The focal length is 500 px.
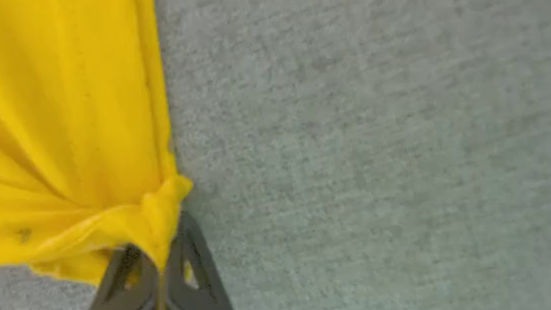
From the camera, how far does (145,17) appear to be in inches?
3.48

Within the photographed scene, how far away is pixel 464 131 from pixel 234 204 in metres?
0.042

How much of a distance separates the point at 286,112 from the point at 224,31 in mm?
18

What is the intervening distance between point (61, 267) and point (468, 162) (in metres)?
0.079

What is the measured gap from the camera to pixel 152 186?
0.306ft

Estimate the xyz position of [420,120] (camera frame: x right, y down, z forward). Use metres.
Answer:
(0.024, -0.006, 0.093)

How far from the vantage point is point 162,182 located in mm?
94

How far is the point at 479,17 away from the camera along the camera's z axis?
8.8 cm

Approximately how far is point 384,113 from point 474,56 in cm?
1.6

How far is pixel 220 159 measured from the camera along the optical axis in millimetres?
95

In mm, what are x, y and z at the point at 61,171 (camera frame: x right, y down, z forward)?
(-42, 3, 92)

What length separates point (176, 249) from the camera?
0.287 feet

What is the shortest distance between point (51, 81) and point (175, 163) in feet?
0.095

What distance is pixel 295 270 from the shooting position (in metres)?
0.100

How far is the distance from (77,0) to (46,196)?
0.039 m

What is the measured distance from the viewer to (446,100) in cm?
9.2

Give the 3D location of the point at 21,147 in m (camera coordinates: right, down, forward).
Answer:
(-0.050, -0.001, 0.091)

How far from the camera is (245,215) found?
0.098m
